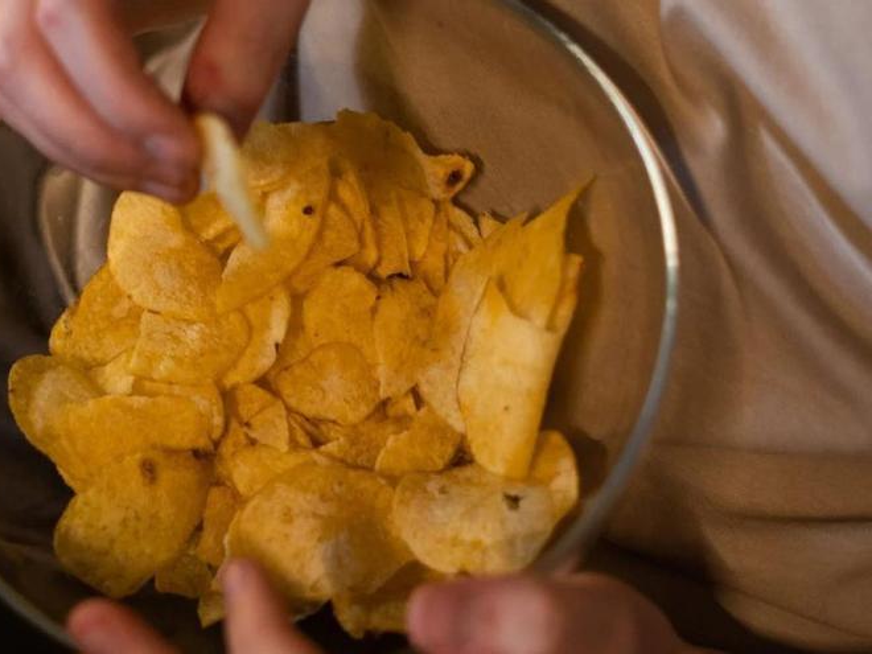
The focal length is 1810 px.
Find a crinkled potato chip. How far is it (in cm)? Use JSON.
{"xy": [505, 385], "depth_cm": 53.6}
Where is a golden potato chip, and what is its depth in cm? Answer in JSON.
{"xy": [459, 323], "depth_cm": 56.7}
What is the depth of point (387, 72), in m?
0.609
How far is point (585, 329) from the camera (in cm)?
54.8
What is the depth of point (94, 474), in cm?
58.1
